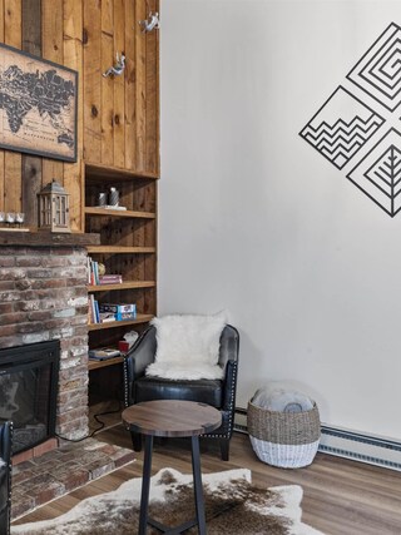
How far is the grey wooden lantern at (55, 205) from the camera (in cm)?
330.5
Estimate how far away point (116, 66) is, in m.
3.946
